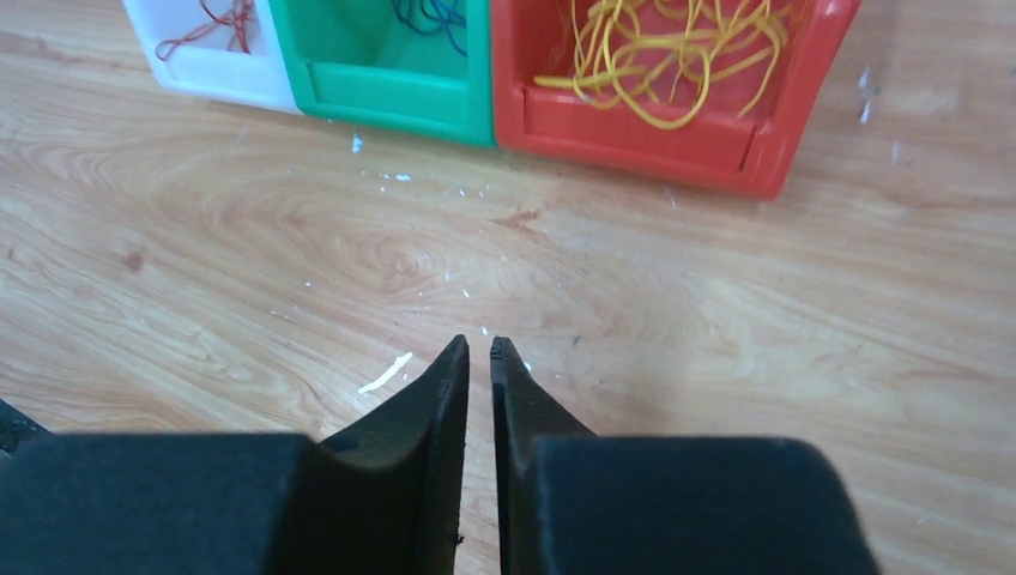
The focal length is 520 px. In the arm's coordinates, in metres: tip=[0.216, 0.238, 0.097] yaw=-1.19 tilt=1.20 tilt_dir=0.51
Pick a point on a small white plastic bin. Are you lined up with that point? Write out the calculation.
Small white plastic bin: at (213, 72)
Where the gripper would land if lowered vertically: (552, 387)
Error right in the image ≈ -0.181 m
Error up in the image ≈ 0.179 m
Image right, in the arm's axes = (cos(yaw), sin(yaw)) = (cos(-1.19), sin(-1.19)) = (0.372, -0.928)
Image up, in the arm's axes = (-sin(yaw), cos(yaw)) = (0.928, 0.372)
Move = error right × image right + error up × image up = -0.181 × (0.372, -0.928) + 0.179 × (0.928, 0.372) = (0.099, 0.235) m
New position = tip + move = (0.216, 0.238) + (0.099, 0.235) = (0.315, 0.473) m
Length of the move = √(0.099² + 0.235²) = 0.255 m
Lined up (within 0.02 m)? 0.255 ≥ 0.02, so no
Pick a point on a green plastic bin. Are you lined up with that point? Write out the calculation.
Green plastic bin: at (382, 77)
Where the gripper would land if lowered vertically: (552, 387)
Error right in the image ≈ -0.066 m
Error up in the image ≈ 0.143 m
Image right, in the arm's axes = (cos(yaw), sin(yaw)) = (cos(-1.19), sin(-1.19)) = (0.372, -0.928)
Image up, in the arm's axes = (-sin(yaw), cos(yaw)) = (0.928, 0.372)
Move = error right × image right + error up × image up = -0.066 × (0.372, -0.928) + 0.143 × (0.928, 0.372) = (0.108, 0.114) m
New position = tip + move = (0.216, 0.238) + (0.108, 0.114) = (0.324, 0.352) m
Length of the move = √(0.108² + 0.114²) = 0.157 m
Lined up (within 0.02 m)? 0.157 ≥ 0.02, so no
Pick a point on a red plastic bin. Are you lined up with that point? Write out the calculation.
Red plastic bin: at (729, 152)
Where the gripper would land if lowered vertically: (552, 387)
Error right in the image ≈ 0.080 m
Error up in the image ≈ 0.079 m
Image right, in the arm's axes = (cos(yaw), sin(yaw)) = (cos(-1.19), sin(-1.19)) = (0.372, -0.928)
Image up, in the arm's axes = (-sin(yaw), cos(yaw)) = (0.928, 0.372)
Move = error right × image right + error up × image up = 0.080 × (0.372, -0.928) + 0.079 × (0.928, 0.372) = (0.103, -0.045) m
New position = tip + move = (0.216, 0.238) + (0.103, -0.045) = (0.319, 0.193) m
Length of the move = √(0.103² + (-0.045)²) = 0.112 m
Lined up (within 0.02 m)? 0.112 ≥ 0.02, so no
